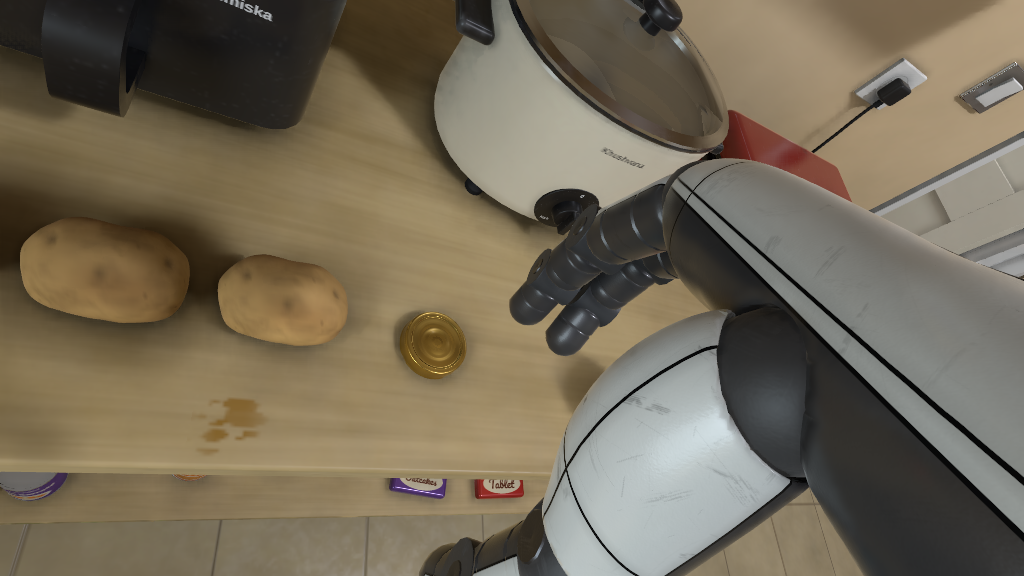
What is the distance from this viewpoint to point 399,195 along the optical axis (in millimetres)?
545

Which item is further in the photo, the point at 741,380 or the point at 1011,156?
the point at 1011,156

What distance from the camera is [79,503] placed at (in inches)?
32.74

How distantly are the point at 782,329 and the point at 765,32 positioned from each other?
91.8cm

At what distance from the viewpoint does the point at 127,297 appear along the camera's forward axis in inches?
13.36

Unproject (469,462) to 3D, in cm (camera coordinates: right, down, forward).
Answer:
(-3.6, 14.9, 46.4)

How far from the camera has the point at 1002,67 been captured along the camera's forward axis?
3.083ft

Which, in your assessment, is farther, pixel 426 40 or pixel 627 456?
pixel 426 40

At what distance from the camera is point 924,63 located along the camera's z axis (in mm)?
920

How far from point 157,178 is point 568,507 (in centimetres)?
44.2

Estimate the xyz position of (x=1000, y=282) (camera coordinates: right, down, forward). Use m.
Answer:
(0.073, -0.001, 0.081)

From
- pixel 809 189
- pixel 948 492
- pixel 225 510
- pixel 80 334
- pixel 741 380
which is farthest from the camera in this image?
pixel 225 510

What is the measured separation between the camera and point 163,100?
0.453m

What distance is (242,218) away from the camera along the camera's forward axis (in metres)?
0.447

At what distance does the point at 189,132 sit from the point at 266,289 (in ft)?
0.581

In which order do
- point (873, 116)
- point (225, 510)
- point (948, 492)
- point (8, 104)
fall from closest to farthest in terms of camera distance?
1. point (948, 492)
2. point (8, 104)
3. point (225, 510)
4. point (873, 116)

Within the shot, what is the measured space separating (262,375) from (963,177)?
90.99 inches

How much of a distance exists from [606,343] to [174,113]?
0.471m

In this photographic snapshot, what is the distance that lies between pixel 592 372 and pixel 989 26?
88.7 cm

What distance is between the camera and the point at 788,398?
0.297 feet

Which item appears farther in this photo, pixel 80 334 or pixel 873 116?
pixel 873 116

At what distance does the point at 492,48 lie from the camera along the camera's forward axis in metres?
0.499

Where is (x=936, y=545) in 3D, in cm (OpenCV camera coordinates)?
(5.2, 3.2, 6.7)
